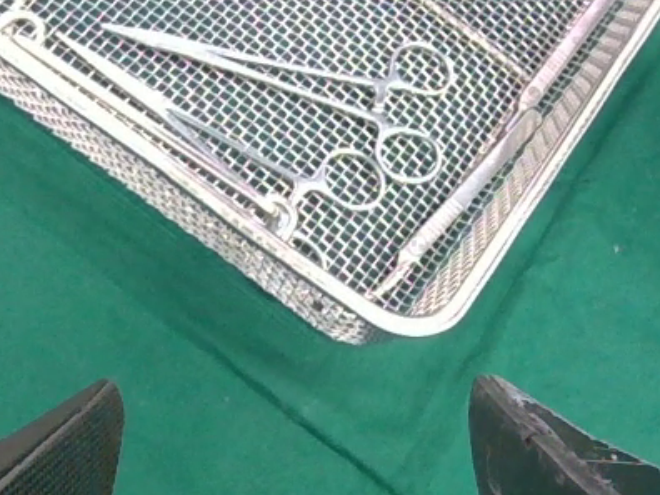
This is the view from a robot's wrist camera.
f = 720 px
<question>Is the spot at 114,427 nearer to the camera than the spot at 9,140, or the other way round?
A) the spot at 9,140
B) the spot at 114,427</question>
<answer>B) the spot at 114,427</answer>
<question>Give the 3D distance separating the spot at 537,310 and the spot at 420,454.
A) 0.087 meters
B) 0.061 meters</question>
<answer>A) 0.087 meters</answer>
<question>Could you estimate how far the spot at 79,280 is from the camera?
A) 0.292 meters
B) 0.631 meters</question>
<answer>A) 0.292 meters</answer>
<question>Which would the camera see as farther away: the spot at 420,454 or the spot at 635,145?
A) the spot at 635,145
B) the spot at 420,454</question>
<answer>A) the spot at 635,145</answer>
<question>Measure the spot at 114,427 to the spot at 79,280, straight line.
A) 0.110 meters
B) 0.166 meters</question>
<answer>B) 0.166 meters</answer>
